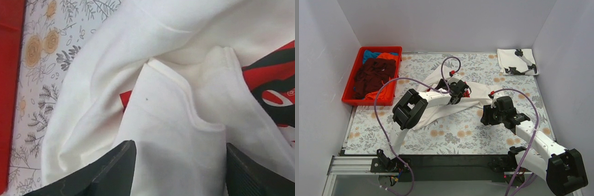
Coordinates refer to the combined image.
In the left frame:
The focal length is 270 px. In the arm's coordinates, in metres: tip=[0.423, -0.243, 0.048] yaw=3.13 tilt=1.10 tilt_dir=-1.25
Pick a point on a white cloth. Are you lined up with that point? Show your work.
White cloth: at (178, 107)
Going straight down, the gripper lands at: (178, 148)
Gap right in the picture ≈ 0.002 m
Gap up in the picture ≈ 0.023 m
Picture right, in the arm's axes = (cos(yaw), sin(yaw)) = (cos(3.13), sin(3.13)) = (-1.000, 0.012)
Picture up, in the arm's axes = (-sin(yaw), cos(yaw)) = (-0.012, -1.000)
Move = gap right * picture right + gap up * picture up = 0.002 * (-1.000, 0.012) + 0.023 * (-0.012, -1.000) = (-0.002, -0.023) m
New position = tip + move = (0.423, -0.243) + (-0.002, -0.023) = (0.421, -0.266) m
Length of the move = sqrt((-0.002)^2 + (-0.023)^2) = 0.023 m
Lined up (within 0.02 m)? 0.023 >= 0.02, so no
